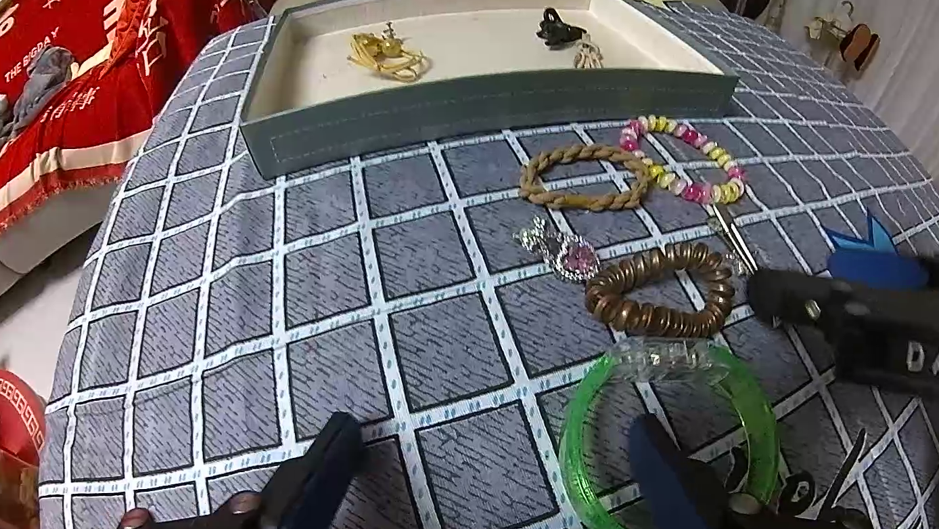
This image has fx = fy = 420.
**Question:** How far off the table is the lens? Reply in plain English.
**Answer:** It's 12.5 cm up.

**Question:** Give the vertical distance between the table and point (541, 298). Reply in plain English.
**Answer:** Its height is 0.0 cm.

